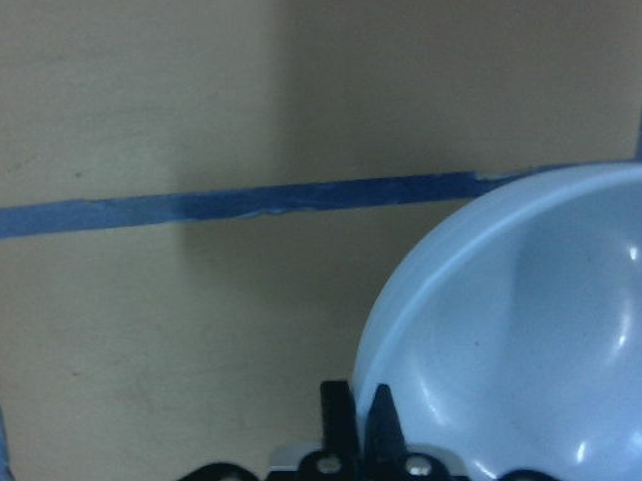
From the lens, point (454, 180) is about 20.5cm away.
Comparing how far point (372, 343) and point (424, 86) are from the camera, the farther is point (424, 86).
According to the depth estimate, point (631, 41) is 19.9cm from the camera.
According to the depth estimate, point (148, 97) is 18.0cm from the camera.
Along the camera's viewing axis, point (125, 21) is 17.1cm out.
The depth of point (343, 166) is 19.6cm.
